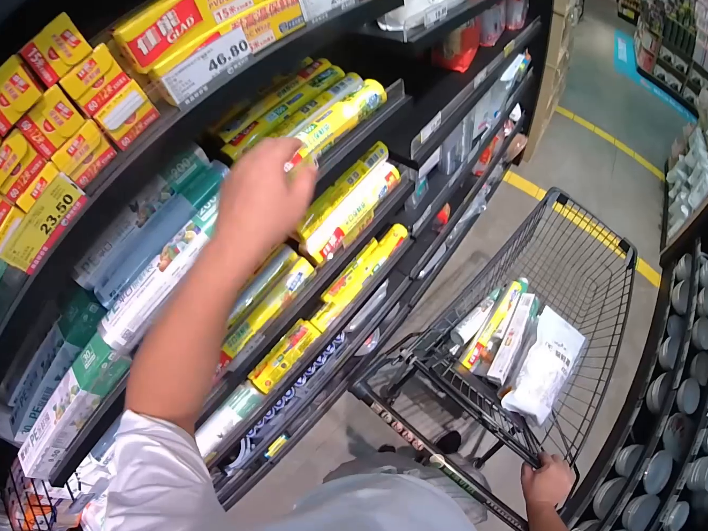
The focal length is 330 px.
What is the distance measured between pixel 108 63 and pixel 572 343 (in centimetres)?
109.3

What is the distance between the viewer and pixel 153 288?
0.335 m

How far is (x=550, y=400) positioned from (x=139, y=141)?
98.1cm

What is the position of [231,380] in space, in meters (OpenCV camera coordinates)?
(-0.225, 0.214, 0.557)

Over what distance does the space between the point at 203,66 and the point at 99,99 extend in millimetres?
96

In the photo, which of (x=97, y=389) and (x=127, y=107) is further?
(x=97, y=389)

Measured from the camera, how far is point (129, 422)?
23.3cm

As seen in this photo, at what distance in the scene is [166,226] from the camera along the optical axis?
0.384 m

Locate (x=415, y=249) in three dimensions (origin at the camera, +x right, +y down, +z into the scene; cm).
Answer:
(21.7, -5.8, 115.9)

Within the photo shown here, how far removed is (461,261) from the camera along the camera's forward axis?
1.588 m

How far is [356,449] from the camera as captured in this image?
49.54 inches

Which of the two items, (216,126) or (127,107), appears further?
(216,126)

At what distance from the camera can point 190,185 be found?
15.50 inches

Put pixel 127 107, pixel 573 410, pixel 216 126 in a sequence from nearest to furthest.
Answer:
pixel 127 107 → pixel 216 126 → pixel 573 410

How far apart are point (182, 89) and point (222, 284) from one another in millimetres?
181

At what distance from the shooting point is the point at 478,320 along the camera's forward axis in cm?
93.4

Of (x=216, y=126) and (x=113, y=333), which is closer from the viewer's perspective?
(x=113, y=333)

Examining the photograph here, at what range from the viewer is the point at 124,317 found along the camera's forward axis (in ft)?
1.045

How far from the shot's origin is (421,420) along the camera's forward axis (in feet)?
4.151

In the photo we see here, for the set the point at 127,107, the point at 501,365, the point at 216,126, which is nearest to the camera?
the point at 127,107

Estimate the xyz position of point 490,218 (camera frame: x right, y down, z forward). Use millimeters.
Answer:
(751, -259, 1680)

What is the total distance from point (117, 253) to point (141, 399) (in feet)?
0.659

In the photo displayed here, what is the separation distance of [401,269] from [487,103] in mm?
672
